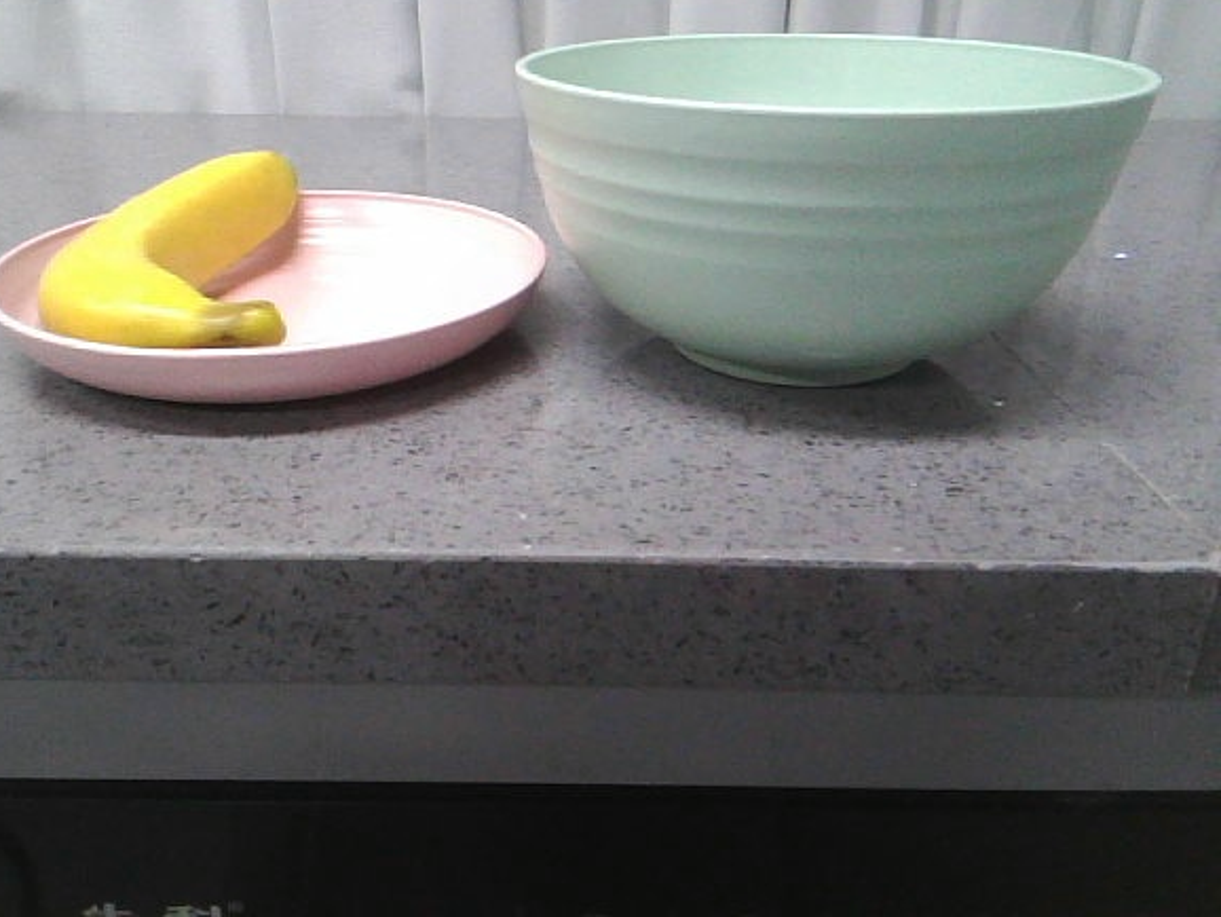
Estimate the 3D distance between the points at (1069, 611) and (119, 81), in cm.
81.7
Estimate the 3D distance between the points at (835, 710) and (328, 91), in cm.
68.7
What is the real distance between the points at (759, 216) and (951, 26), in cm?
65.7
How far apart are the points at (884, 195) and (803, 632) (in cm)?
11.2
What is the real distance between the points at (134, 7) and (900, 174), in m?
0.74
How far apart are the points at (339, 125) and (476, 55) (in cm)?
12.6
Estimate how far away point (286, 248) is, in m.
0.47
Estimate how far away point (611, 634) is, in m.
0.26
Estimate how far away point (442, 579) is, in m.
0.26
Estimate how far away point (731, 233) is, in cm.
27.8
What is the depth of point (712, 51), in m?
0.43
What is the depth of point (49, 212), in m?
0.87
